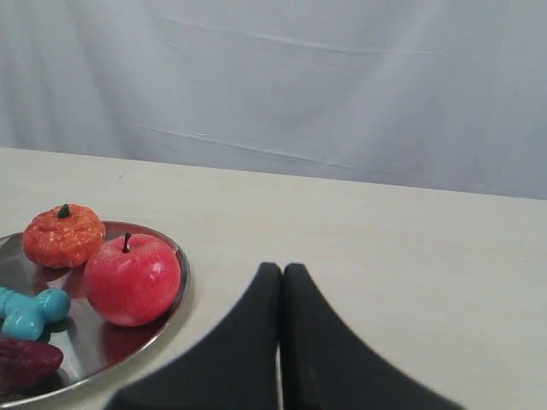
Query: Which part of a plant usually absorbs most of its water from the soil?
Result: The roots absorb most of a plant's water from the soil.
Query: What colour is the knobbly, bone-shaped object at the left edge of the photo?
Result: Teal blue
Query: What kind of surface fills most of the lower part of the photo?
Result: A plain, pale tabletop
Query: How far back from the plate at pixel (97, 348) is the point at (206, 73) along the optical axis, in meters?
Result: 0.740 m
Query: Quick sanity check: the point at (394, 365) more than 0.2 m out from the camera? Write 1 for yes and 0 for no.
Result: 1
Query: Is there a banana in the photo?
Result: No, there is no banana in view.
